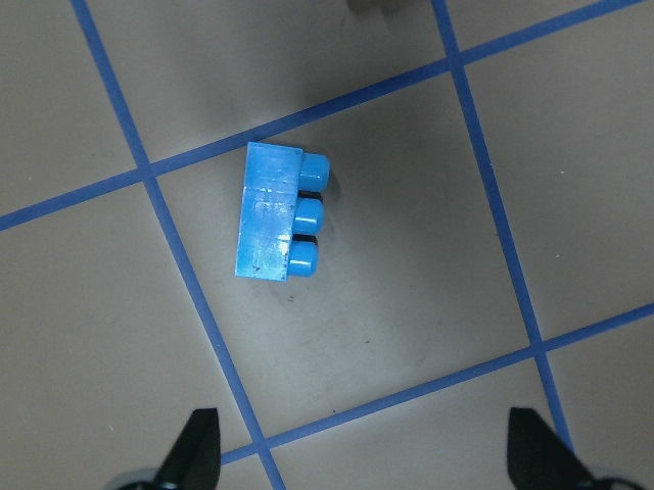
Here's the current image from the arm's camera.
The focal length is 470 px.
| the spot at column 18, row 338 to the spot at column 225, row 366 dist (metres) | 0.16 |
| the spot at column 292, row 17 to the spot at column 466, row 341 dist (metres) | 0.28 |
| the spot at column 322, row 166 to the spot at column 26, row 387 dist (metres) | 0.29 |
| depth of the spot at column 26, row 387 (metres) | 0.37 |
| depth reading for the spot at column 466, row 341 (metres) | 0.38 |
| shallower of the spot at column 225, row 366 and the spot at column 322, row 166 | spot at column 322, row 166 |
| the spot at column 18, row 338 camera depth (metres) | 0.37 |
